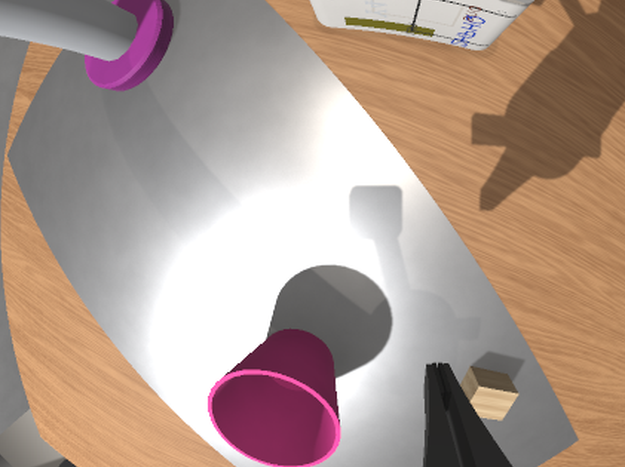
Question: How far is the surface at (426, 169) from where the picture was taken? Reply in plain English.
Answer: About 20.9 centimeters from the camera.

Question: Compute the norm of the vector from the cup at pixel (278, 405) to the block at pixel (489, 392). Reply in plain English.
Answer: About 16.4 centimeters.

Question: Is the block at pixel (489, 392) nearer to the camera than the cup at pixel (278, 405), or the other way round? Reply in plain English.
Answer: That's the block.

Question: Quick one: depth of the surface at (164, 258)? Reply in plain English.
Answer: 25.9 centimeters or so.

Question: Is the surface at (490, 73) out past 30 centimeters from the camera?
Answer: No

